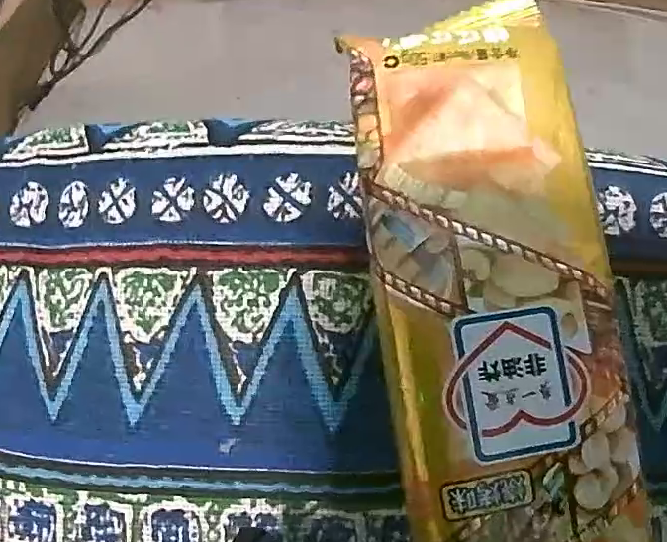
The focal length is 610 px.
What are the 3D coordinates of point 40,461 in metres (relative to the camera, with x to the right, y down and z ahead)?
(-0.072, 0.041, 0.128)

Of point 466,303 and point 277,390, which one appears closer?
point 466,303

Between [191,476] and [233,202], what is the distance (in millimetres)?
61

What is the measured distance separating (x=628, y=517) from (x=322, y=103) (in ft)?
1.94

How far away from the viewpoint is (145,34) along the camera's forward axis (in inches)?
27.71

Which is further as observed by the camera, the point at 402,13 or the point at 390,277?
the point at 402,13

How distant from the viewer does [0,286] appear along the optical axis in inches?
5.47

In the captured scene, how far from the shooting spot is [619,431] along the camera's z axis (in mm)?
88

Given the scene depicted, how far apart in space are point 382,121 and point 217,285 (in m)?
0.05

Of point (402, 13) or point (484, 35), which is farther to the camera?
point (402, 13)

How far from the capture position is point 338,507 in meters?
0.12

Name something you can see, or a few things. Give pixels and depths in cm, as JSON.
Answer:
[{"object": "long yellow snack pack", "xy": [514, 379], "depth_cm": 9.1}, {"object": "table", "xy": [40, 349], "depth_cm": 13.6}, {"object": "cardboard box", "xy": [5, 69], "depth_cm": 63.9}]

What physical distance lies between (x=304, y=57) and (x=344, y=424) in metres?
0.59

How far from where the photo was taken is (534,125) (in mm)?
101

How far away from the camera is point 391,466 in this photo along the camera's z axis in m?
0.12

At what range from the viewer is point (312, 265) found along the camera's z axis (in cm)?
13.4

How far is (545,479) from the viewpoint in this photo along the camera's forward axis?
87 millimetres

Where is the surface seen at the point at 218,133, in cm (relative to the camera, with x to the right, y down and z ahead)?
(-2.9, -3.3, 14.3)
